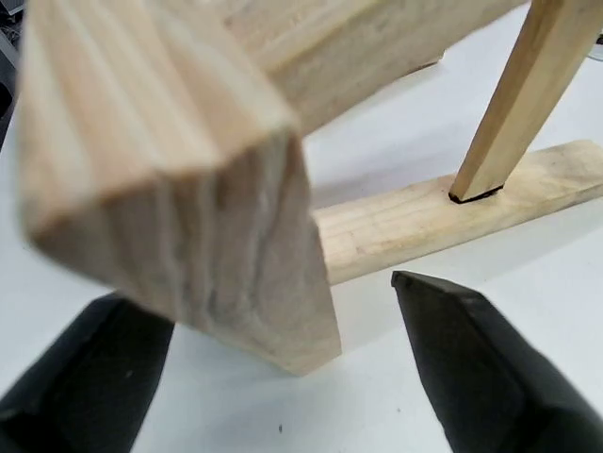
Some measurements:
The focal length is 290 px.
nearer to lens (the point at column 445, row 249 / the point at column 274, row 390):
The point at column 274, row 390
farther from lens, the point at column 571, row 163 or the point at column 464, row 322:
The point at column 571, row 163
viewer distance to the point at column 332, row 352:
127 mm
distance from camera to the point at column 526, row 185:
176 mm
